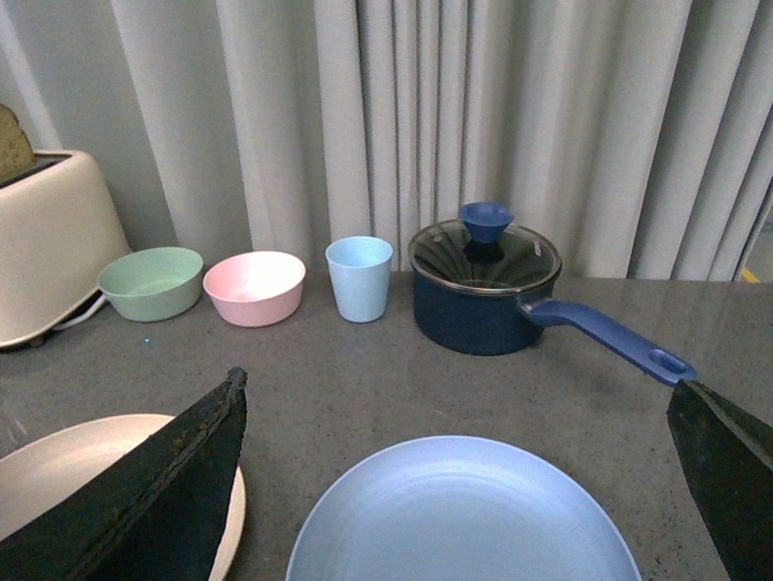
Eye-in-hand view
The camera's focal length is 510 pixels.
[request] What is the separation between the fingertips and the round matte light blue plate near [461, 510] (cm)?
[reply] 32 cm
